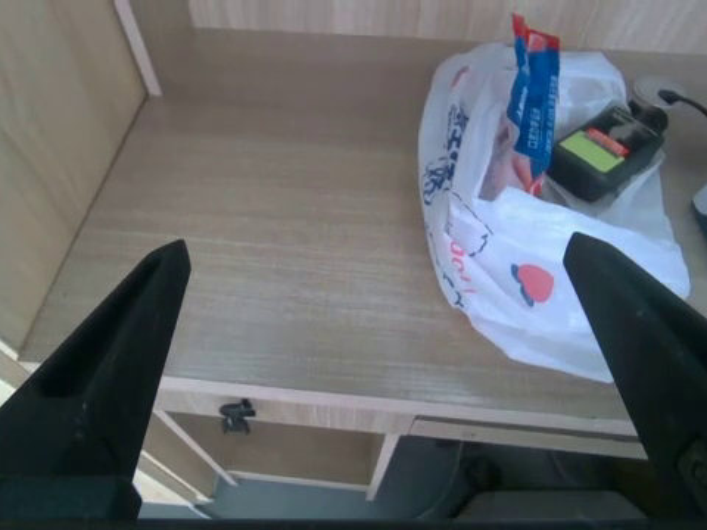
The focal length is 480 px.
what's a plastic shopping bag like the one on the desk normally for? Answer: It's used for carrying shopping or other items.
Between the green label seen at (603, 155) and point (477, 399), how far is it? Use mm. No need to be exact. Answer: 259
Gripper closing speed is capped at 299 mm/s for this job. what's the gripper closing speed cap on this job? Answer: The closing speed is capped at 299 mm/s.
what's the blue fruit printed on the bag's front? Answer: The fruit print is mostly red or pink, not blue.
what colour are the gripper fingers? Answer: Black
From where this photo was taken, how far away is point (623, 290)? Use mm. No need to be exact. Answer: 106
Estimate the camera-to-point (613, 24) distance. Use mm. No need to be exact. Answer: 591
